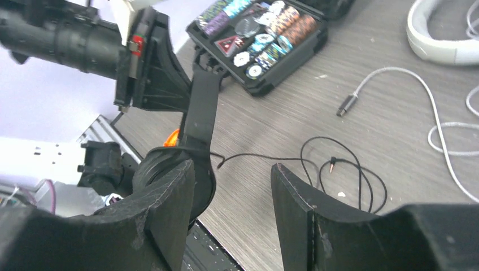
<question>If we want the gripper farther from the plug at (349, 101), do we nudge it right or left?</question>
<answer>Left</answer>
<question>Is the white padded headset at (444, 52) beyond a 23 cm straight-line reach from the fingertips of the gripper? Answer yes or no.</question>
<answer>Yes</answer>
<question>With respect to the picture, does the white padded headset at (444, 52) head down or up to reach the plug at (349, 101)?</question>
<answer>Down</answer>
